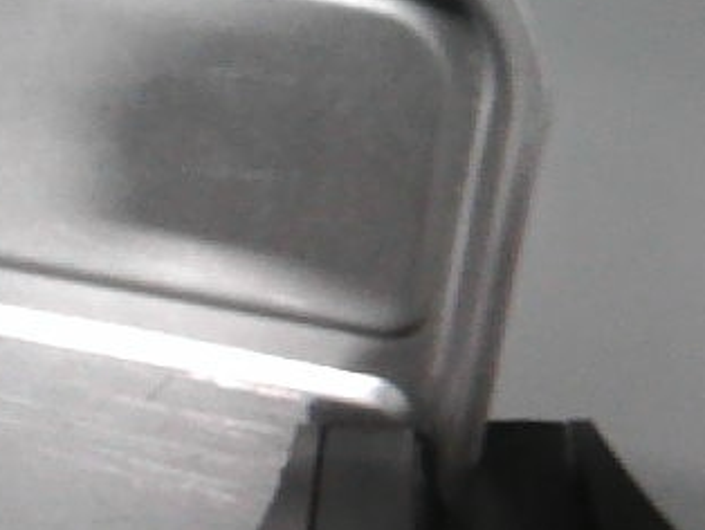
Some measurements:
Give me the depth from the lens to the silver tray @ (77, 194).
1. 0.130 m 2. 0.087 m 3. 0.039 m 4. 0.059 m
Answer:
1.
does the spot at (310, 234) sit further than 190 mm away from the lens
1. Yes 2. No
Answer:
2.
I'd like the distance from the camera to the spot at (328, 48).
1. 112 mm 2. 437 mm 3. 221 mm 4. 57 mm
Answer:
1.
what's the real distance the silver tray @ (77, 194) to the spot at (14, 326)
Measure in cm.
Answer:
1.9 cm
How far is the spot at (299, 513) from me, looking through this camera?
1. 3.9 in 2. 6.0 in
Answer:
1.
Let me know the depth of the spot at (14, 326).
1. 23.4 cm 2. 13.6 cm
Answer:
2.
